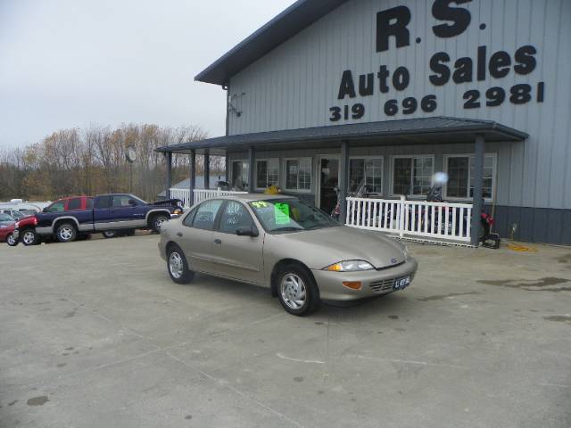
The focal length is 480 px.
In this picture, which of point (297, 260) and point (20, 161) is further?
point (20, 161)

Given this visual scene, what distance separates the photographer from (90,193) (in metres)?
41.6

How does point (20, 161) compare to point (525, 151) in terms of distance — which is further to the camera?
point (20, 161)

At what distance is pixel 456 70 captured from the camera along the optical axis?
12555mm

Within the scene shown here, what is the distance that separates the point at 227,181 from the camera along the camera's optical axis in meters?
19.4

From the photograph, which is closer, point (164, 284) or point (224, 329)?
point (224, 329)

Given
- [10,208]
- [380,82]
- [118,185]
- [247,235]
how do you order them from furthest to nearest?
[118,185] > [10,208] > [380,82] > [247,235]

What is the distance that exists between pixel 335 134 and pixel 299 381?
9.48 m

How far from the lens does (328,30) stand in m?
15.7

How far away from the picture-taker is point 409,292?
6.67 metres

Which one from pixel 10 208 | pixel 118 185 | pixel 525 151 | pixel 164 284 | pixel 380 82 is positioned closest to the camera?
pixel 164 284

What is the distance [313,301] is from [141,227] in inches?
473

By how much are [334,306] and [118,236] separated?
12594mm

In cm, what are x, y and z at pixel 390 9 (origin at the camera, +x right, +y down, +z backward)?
(307, -600, -1395)

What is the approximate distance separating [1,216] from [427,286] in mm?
21443

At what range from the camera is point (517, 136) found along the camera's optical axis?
11133mm

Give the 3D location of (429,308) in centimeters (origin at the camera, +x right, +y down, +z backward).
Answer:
(177, 117, -586)

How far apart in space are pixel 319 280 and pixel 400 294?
5.82 ft

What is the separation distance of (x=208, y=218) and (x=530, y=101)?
28.7ft

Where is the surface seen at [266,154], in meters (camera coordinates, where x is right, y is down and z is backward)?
(-0.74, -2.28, -18.25)

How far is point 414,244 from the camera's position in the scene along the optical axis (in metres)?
11.2

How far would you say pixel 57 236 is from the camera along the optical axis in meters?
15.5

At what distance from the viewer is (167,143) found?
4444 centimetres
